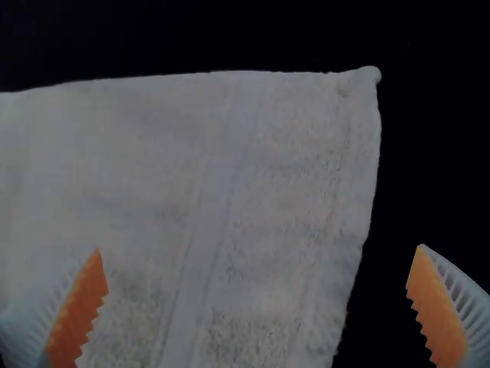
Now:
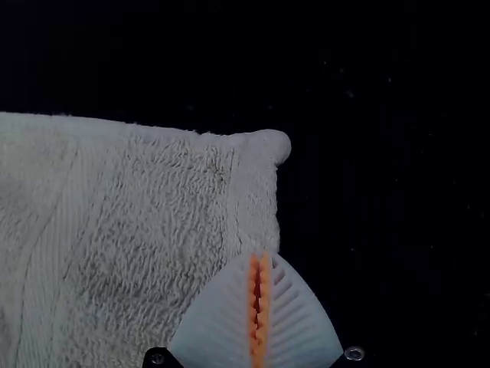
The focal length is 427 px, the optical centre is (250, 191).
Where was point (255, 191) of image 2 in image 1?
[363, 100]
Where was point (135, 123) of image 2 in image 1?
[279, 71]
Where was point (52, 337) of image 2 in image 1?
[228, 215]
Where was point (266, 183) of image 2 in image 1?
[369, 95]
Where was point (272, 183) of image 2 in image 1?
[372, 95]
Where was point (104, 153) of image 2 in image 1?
[259, 91]
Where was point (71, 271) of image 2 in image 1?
[244, 165]
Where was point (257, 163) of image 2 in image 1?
[362, 86]
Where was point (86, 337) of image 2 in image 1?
[259, 207]
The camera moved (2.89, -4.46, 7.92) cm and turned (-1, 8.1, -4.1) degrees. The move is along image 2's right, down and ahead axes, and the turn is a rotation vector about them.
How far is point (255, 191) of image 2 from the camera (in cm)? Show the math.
Same point in image 1: (363, 100)
Lens distortion: too large to triangulate
Depth by eye ≈ 12.3 cm
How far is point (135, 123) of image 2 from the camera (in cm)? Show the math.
Same point in image 1: (279, 71)
Lens distortion: too large to triangulate
Depth by eye ≈ 14.2 cm
